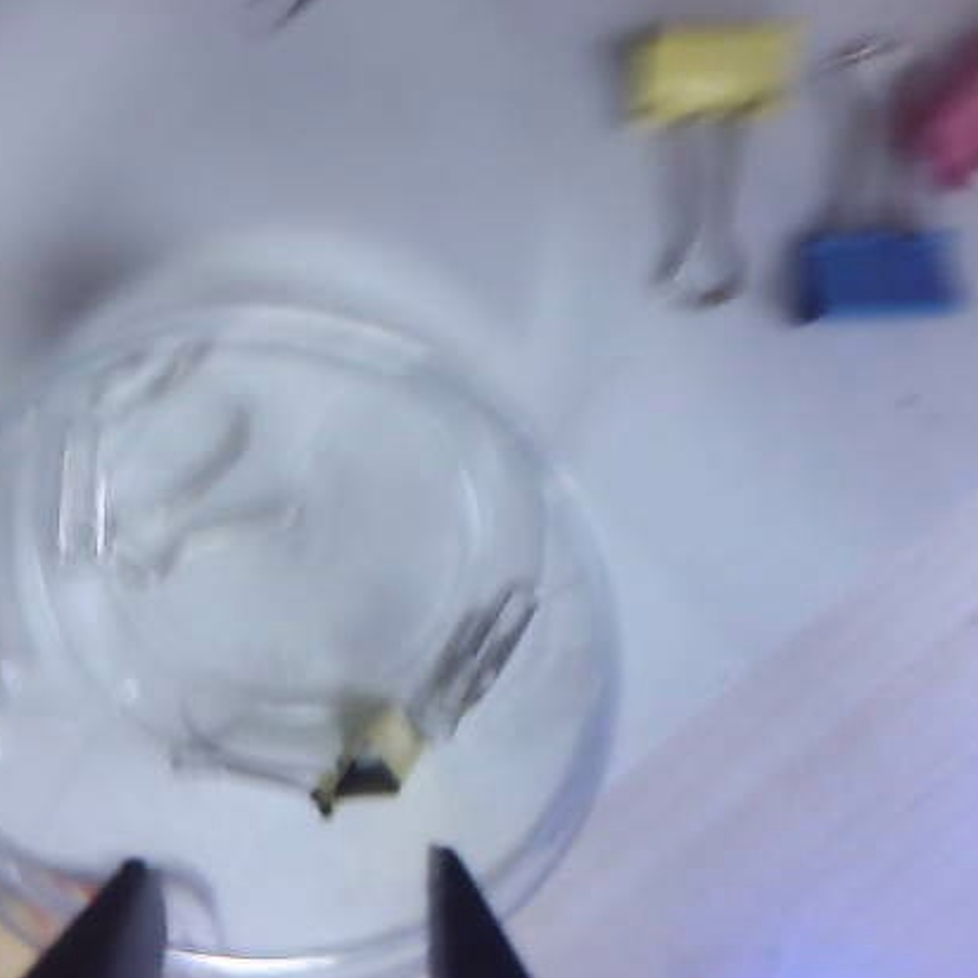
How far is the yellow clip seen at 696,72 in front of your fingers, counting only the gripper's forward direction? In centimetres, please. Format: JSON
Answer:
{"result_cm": 12.9}
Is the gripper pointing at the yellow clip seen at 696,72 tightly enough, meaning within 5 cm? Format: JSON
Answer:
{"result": false}
